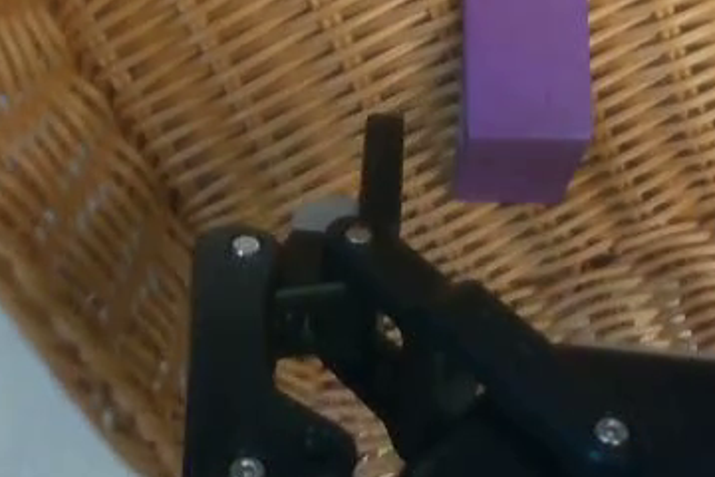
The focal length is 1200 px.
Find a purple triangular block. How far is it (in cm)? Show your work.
Location: (525, 86)
Endpoints: (461, 87), (590, 90)
Size in pixels = sqrt((590 - 461)^2 + (90 - 87)^2) = 129 px
True size ≈ 3.1 cm
Distance from the camera = focal length * true size / size in pixels = 1200 * 3.1 / 129 = 28.8 cm
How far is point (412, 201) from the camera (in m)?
0.323
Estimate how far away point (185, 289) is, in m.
0.322
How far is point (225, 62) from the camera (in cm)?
30.4
